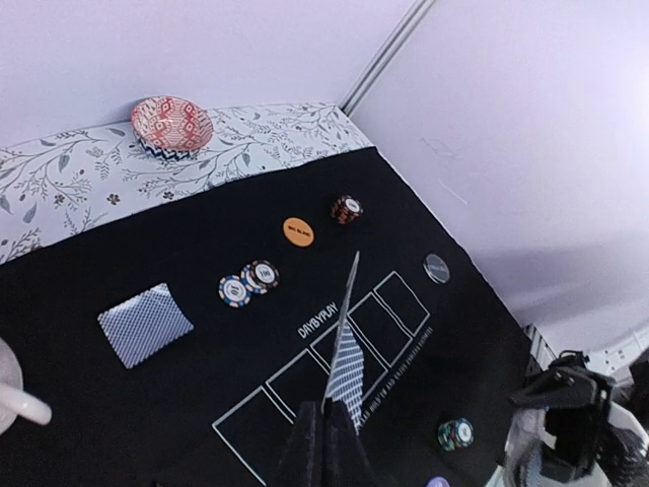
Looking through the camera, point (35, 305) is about 10.0 inches away.
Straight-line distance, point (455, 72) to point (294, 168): 17.4 inches.
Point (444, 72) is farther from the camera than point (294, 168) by 4.4 inches.
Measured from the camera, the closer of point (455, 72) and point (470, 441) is point (470, 441).
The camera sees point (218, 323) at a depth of 14.1 inches.
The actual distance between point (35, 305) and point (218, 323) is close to 7.8 inches.
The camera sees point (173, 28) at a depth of 14.9 inches.
